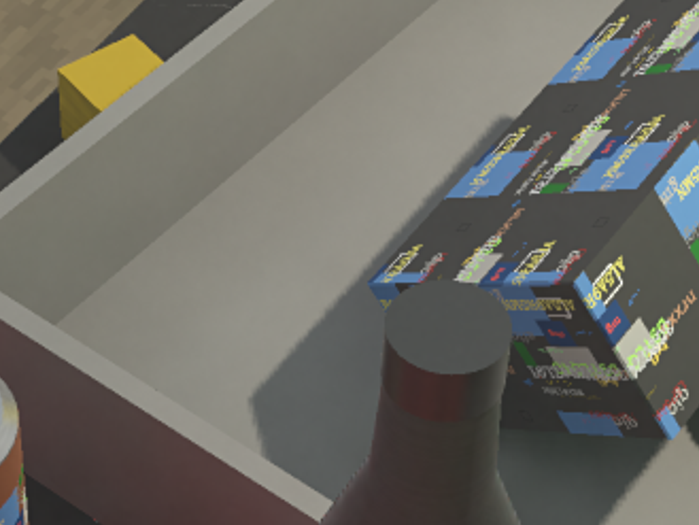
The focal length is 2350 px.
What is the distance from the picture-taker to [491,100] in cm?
94.6

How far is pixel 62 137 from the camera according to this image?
0.924m

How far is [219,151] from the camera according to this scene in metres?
0.892

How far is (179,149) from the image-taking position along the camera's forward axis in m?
0.866

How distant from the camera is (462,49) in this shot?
967 mm
